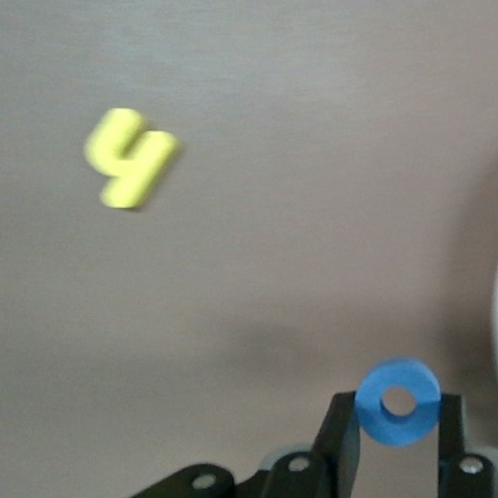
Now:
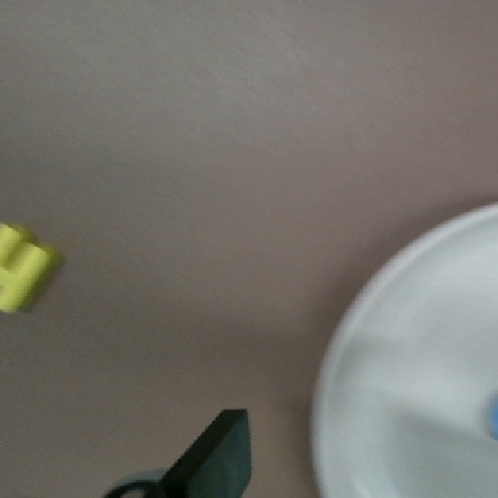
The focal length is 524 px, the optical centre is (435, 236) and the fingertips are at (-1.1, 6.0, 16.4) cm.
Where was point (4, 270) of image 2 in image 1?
[121, 160]
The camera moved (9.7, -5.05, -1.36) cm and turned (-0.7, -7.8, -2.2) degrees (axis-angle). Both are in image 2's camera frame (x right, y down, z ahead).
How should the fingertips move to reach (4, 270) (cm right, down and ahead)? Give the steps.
Same point in image 1: (121, 160)
Lens distortion: small
With the camera's turn undone = (121, 160) rotated by (0.7, 7.8, 2.2) degrees = (214, 149)
Parallax in x = 214 - 4 = 210 px
Pixels from centre = 214 - 435 = -221 px
Depth = (focal length * move right - pixels from centre * move ahead) / parallax = (524 * 9.7 - (-221) * (-1.36)) / 210 = (5082.8 - 300.56) / 210 = 4782.24 / 210 = 22.8 cm
Right of the camera ~ -19.0 cm
Down from the camera ~ 1.5 cm
Offset = (right, down, depth) - fingertips = (-19.0, 1.5, 22.8) - (-1.1, 6.0, 16.4) = (-17.9, -4.5, 6.4) cm
Between the fingers? no
